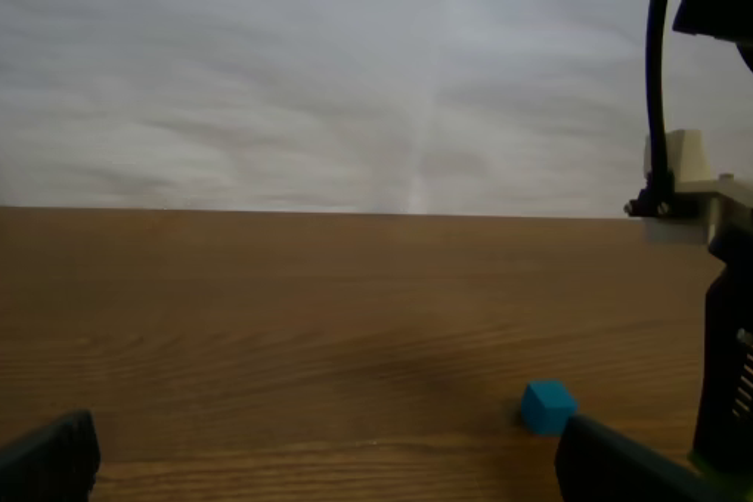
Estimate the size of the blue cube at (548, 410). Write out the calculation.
Real size ≈ 3.8 cm
Opposite edges: (548, 381), (548, 436)
Size in the image = 436 - 381 = 55 px
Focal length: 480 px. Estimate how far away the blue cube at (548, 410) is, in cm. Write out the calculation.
Depth = focal length · real size / size in the image = 480 · 3.8 / 55 = 33.2 cm
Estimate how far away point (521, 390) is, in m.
0.38
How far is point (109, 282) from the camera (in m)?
0.46
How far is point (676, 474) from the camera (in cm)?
7.0
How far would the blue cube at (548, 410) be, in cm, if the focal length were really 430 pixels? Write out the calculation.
Depth = focal length · real size / size in the image = 430 · 3.8 / 55 = 29.7 cm
